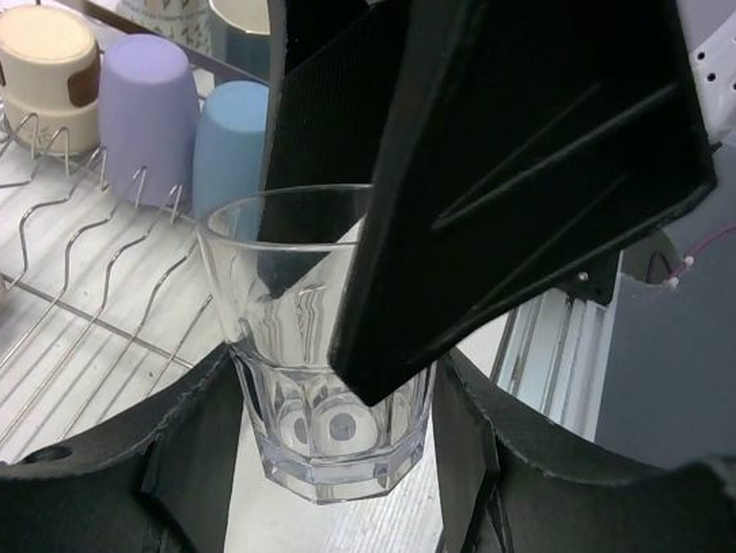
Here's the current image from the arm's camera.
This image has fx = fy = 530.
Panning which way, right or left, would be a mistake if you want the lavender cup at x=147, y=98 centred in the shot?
right
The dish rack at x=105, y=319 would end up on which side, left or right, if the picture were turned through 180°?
right
